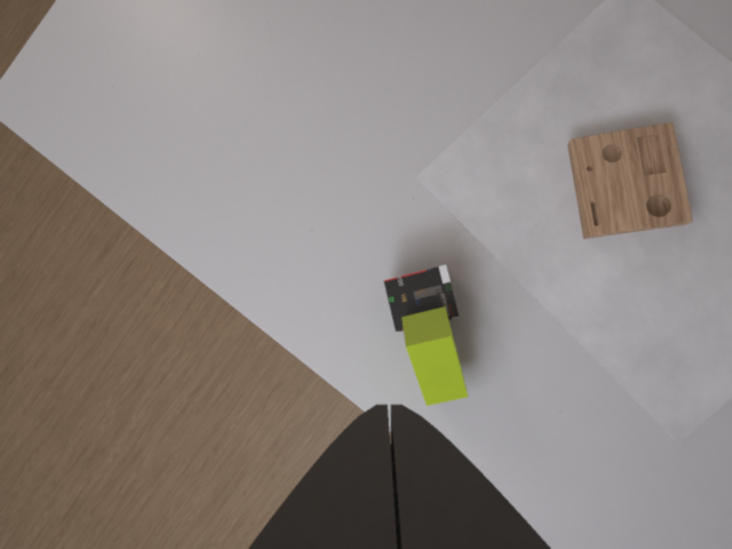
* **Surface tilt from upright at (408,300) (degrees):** 90
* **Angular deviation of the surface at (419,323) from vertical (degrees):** 44
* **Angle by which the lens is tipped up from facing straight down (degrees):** 12
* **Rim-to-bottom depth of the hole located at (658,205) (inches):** 0.5
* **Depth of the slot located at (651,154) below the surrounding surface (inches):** 0.2
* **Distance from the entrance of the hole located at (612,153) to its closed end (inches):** 0.3
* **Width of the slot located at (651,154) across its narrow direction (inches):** 0.8
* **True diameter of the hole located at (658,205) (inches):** 0.9
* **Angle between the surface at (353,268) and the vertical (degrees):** 90
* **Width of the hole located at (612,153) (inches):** 0.7
